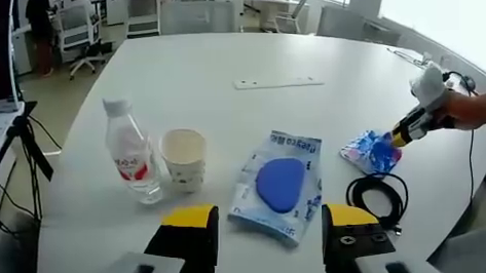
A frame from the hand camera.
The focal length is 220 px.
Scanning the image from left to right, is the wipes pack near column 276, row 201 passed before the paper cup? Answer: no
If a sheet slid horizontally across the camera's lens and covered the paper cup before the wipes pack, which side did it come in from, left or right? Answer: left
